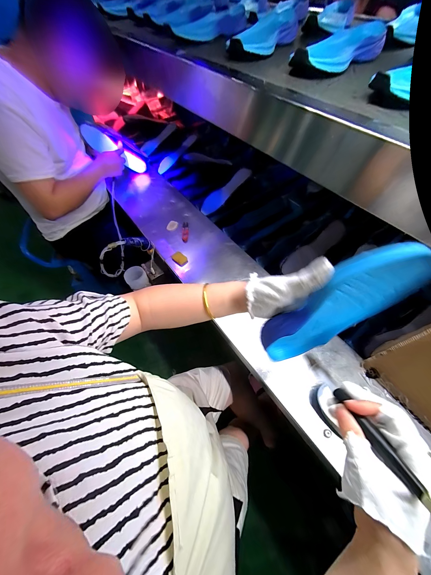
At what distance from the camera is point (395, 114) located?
0.329m

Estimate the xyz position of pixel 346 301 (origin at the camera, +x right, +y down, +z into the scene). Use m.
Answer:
(0.172, 0.018, 0.278)

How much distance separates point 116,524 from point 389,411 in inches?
9.85

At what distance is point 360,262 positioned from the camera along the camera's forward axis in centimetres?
22.5

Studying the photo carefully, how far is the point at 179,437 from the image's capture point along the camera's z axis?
225 millimetres

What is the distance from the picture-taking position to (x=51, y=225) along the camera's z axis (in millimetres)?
905

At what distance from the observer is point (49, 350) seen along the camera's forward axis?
0.189m

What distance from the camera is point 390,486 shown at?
0.587 ft

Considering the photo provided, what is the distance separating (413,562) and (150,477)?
0.213 metres

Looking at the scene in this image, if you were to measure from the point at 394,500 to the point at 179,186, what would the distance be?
3.753 feet

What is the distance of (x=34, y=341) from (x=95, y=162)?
891 millimetres

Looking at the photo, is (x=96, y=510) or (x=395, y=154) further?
(x=395, y=154)

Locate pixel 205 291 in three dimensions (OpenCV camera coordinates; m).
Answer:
(-0.015, 0.007, 0.344)

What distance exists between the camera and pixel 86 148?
3.244 ft

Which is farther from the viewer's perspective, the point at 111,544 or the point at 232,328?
the point at 232,328

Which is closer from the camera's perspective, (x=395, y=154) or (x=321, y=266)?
(x=321, y=266)

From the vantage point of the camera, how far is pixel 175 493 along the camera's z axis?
0.618ft

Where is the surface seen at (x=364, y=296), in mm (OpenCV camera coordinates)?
(190, 11, 269)

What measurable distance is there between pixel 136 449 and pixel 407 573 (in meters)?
0.227

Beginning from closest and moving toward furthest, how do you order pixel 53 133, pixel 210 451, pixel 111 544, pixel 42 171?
pixel 111 544 → pixel 210 451 → pixel 42 171 → pixel 53 133

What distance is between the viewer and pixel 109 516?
135 millimetres

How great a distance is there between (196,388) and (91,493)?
484 mm

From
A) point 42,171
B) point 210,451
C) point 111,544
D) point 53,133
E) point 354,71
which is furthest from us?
point 53,133
